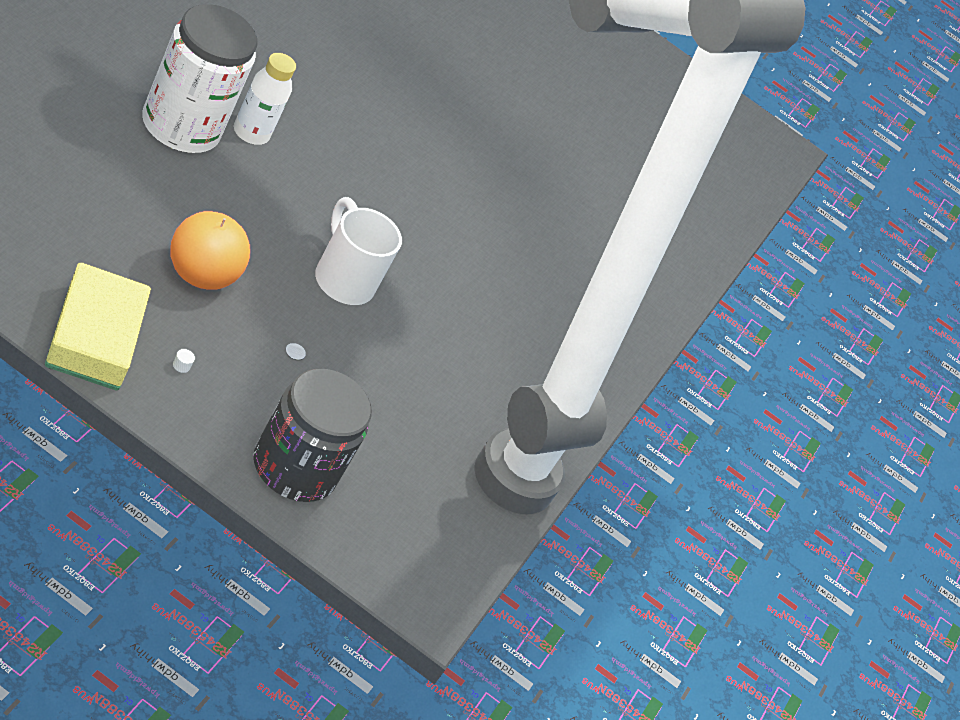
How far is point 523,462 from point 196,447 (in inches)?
12.66

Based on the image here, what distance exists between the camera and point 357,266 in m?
2.083

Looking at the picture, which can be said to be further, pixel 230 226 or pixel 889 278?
pixel 889 278

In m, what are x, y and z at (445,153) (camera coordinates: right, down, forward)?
(-0.040, -0.239, 2.349)

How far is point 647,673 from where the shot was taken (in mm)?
3191

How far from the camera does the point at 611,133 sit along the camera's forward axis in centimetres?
250.5

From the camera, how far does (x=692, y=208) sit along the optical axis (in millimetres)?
2473

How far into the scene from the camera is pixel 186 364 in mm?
1961

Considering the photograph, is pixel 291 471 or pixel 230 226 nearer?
pixel 291 471

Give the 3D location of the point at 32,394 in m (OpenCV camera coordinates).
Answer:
(-0.673, 0.052, 3.056)

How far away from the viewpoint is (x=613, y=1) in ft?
6.392

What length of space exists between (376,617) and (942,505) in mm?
2098

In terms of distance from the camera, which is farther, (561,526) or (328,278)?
(561,526)

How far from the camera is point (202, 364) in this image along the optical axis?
1.987m

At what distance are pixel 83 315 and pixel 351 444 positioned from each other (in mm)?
285

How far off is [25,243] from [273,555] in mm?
404

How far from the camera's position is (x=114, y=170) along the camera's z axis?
2.112 metres

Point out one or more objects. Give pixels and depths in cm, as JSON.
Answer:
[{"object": "mug", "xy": [357, 253], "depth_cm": 207.2}, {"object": "sponge", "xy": [98, 327], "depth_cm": 191.4}]
